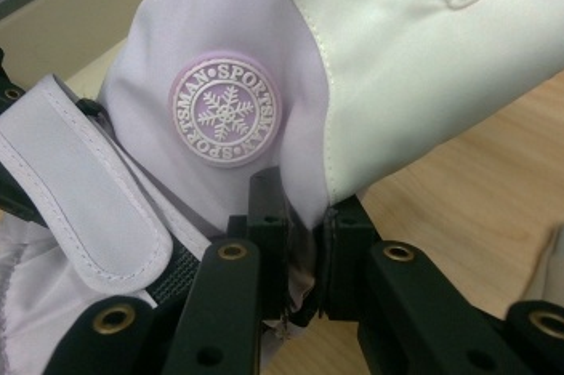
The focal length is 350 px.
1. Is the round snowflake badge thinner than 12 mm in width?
no
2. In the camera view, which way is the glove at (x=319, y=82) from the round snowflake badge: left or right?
right
